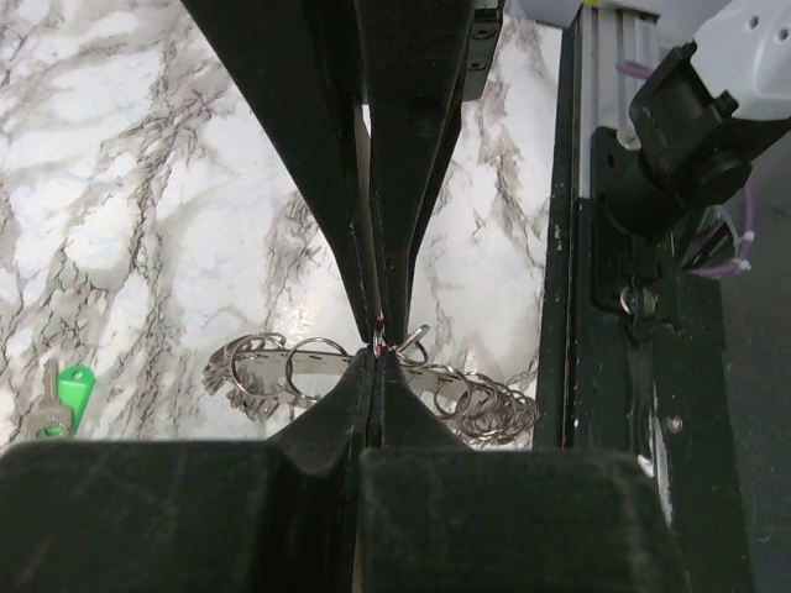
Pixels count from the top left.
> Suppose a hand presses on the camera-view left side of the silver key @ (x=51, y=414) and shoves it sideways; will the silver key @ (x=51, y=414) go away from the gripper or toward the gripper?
Toward the gripper
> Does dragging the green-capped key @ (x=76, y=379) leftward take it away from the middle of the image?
Yes
